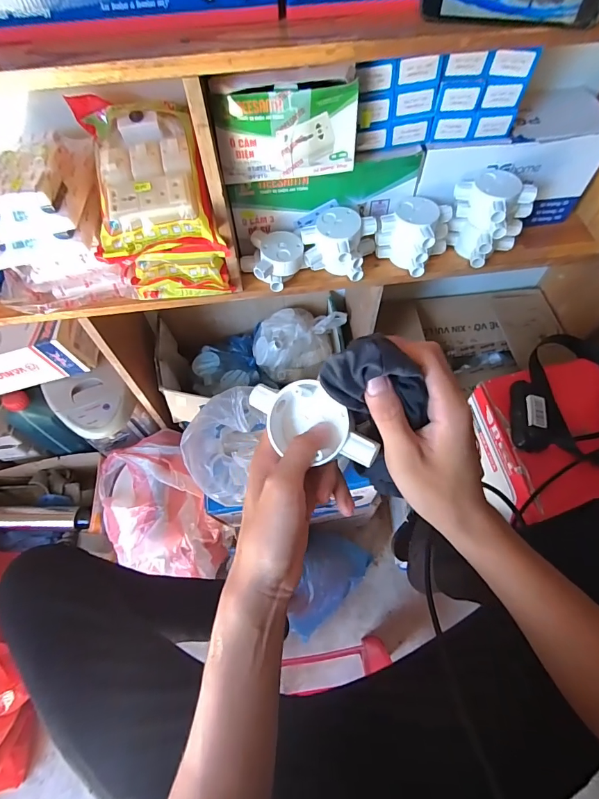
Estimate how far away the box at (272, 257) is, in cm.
61.1
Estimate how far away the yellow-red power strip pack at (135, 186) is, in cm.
51.6
